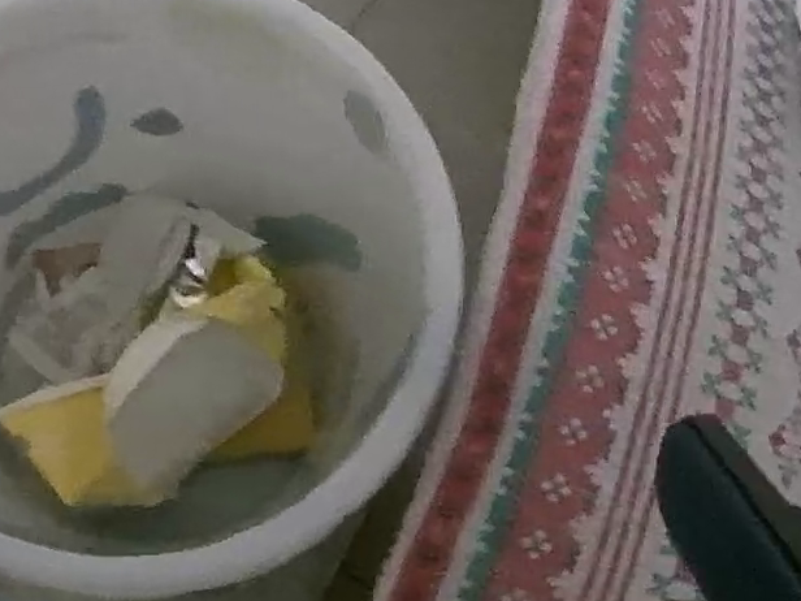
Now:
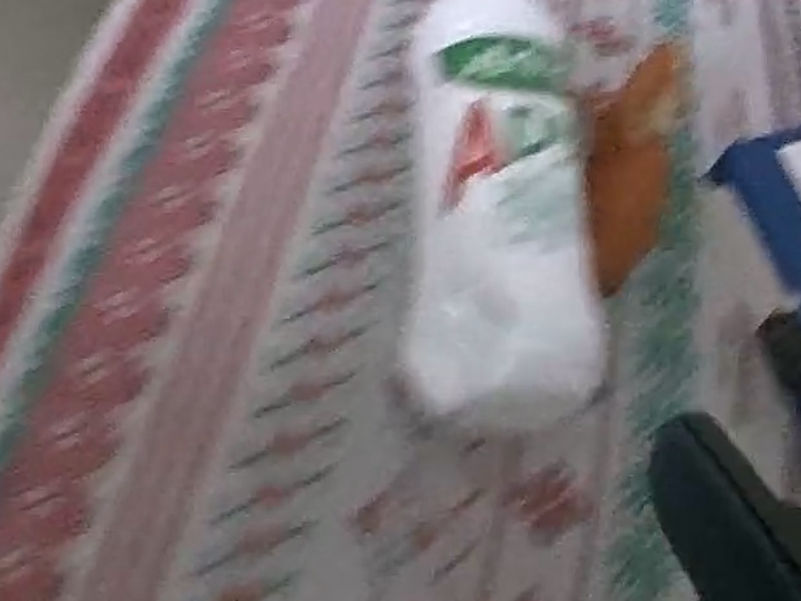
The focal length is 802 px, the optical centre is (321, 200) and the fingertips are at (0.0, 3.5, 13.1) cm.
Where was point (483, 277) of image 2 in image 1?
out of view
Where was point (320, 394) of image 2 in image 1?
[766, 177]
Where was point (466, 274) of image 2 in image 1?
out of view
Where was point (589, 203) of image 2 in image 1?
out of view
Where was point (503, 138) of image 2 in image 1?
out of view
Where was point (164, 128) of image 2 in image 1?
[640, 2]
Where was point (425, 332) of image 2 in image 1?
out of view
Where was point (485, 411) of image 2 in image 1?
out of view
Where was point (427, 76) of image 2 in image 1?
out of view
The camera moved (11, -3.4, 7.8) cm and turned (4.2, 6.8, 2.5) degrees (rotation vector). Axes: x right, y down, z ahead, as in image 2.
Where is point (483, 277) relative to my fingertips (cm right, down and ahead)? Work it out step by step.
Match in image 1: out of view, so can't triangulate
Depth by eye ≈ 14.0 cm
Right of the camera = (x - centre x) * depth / focal length = (483 - 321) * 14.0 / 802 = 2.8 cm
Down from the camera = (y - centre y) * depth / focal length = (277 - 200) * 14.0 / 802 = 1.3 cm
Offset = (right, down, depth) - fingertips = (2.8, 1.3, 14.0) - (0.0, 3.5, 13.1) = (2.8, -2.2, 0.9) cm
Is that point where the fingertips would close? no
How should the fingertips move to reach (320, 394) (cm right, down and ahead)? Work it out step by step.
Match in image 1: (766, 177)
Lens distortion: too large to triangulate
Depth by eye ≈ 15.6 cm
Right of the camera = (x - centre x) * depth / focal length = (320 - 321) * 15.6 / 802 = 0.0 cm
Down from the camera = (y - centre y) * depth / focal length = (394 - 200) * 15.6 / 802 = 3.8 cm
Offset = (right, down, depth) - fingertips = (0.0, 3.8, 15.6) - (0.0, 3.5, 13.1) = (0.0, 0.3, 2.5) cm
Is that point where the fingertips would close? no
